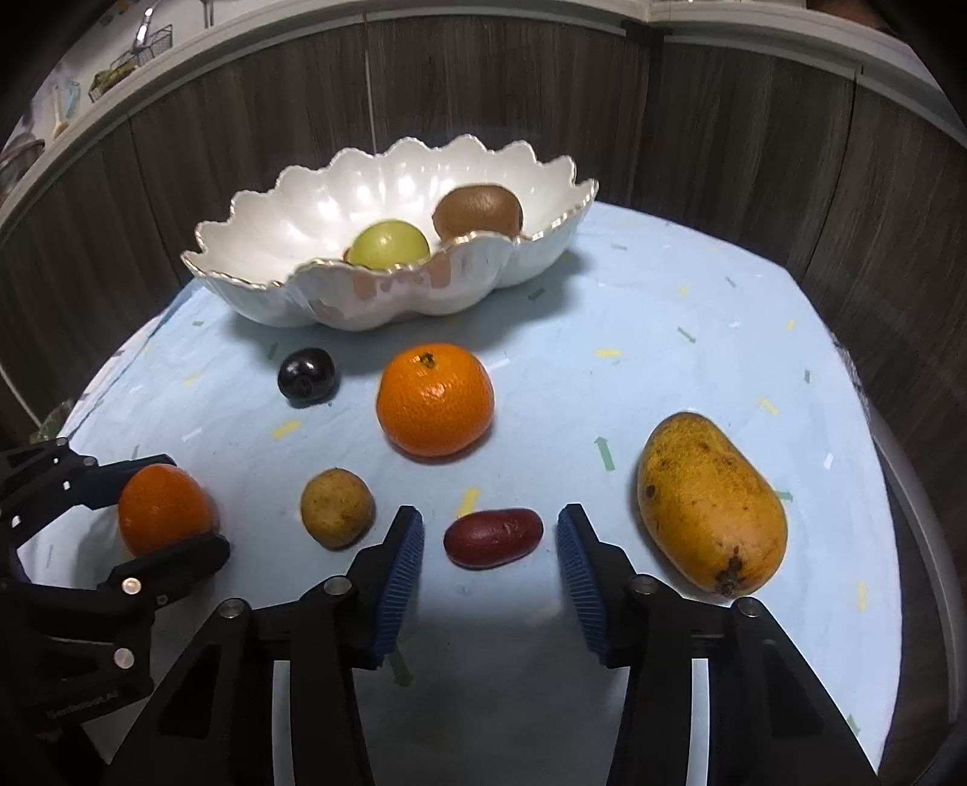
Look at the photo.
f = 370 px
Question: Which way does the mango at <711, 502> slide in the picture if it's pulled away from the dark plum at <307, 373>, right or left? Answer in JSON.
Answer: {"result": "right"}

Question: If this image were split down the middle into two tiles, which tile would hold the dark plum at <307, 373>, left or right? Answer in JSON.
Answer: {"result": "left"}

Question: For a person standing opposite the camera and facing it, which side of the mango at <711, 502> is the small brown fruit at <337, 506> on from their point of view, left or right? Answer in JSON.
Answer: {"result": "right"}

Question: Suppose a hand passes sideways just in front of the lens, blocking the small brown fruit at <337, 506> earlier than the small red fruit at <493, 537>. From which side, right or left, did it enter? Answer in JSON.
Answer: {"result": "left"}

